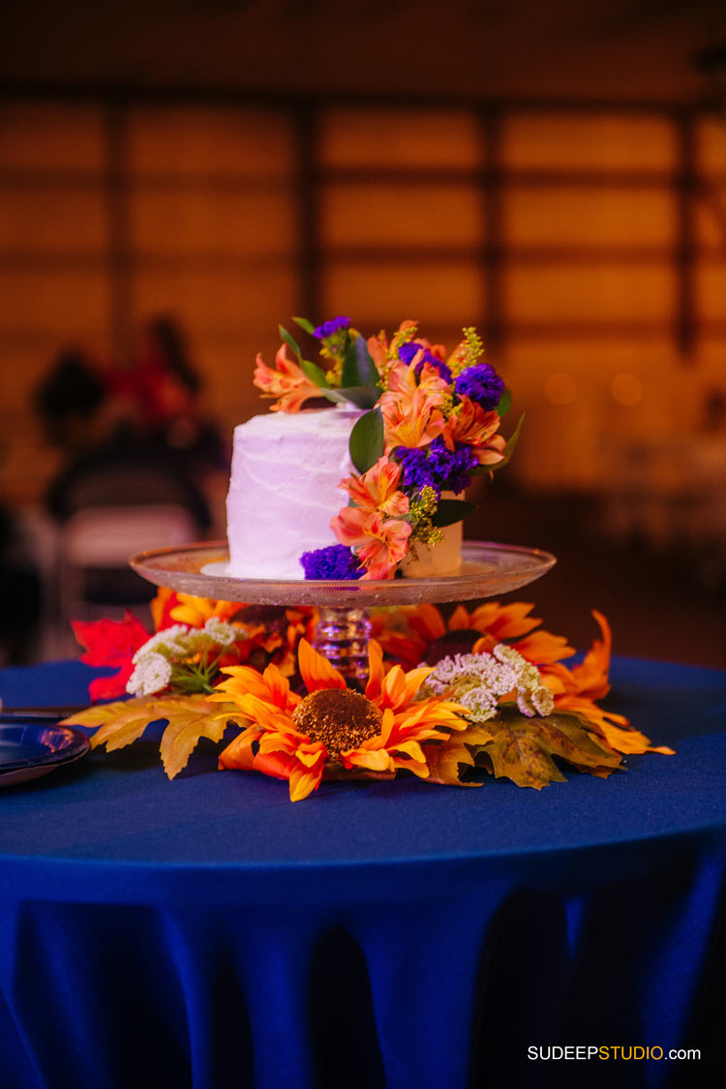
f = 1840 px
the glass cake stand seen at (344, 597) length estimate ... 0.29 m
real length of the artificial sunflower seen at (334, 722) ... 0.17 m
